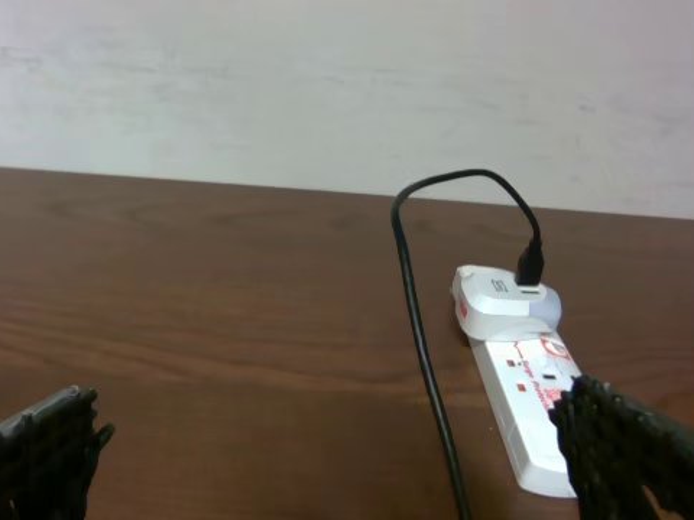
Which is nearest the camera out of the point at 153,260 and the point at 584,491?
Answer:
the point at 584,491
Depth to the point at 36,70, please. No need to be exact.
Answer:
0.53 meters
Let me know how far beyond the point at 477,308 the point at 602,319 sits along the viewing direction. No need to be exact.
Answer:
0.07 meters
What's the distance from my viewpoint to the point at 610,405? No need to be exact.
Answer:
0.08 meters
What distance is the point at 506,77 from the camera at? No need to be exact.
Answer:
0.54 meters
